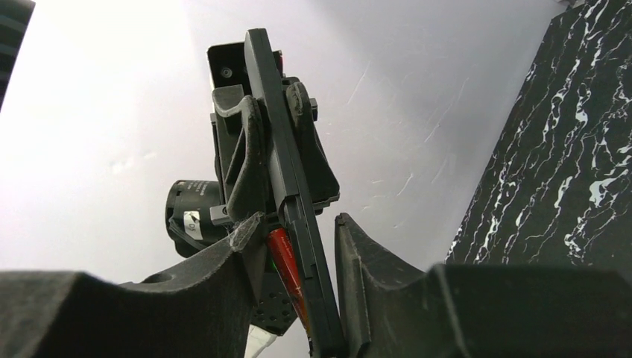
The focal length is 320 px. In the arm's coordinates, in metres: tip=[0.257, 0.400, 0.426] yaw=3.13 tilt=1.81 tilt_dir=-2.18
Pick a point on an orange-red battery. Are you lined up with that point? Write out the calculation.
Orange-red battery: pixel (279, 244)
Going straight down, the gripper lands: right of the picture
Offset right in the picture ≈ -0.005 m
Offset up in the picture ≈ -0.021 m
Picture right, in the arm's axes = (cos(yaw), sin(yaw)) = (cos(3.13), sin(3.13)) = (-1.000, 0.012)
Picture up, in the arm's axes = (-sin(yaw), cos(yaw)) = (-0.012, -1.000)
Move = offset right × picture right + offset up × picture up = -0.005 × (-1.000, 0.012) + (-0.021) × (-0.012, -1.000) = (0.005, 0.021) m
New position = tip + move = (0.257, 0.400) + (0.005, 0.021) = (0.262, 0.421) m
Length of the move = √(0.005² + 0.021²) = 0.022 m
Lined up (within 0.02 m)? 0.022 ≥ 0.02, so no
